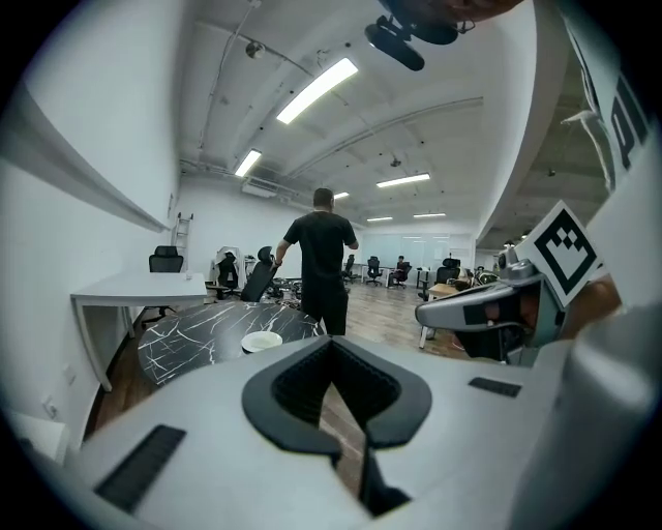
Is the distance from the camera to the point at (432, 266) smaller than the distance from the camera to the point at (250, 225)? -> no
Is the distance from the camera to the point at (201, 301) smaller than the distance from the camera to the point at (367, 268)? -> yes
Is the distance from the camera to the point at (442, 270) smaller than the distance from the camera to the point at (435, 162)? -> yes
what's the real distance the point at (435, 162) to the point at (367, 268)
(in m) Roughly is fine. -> The straight-line distance between the point at (435, 162) and the point at (367, 268) is 4.4 metres.
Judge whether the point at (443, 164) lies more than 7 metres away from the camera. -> no
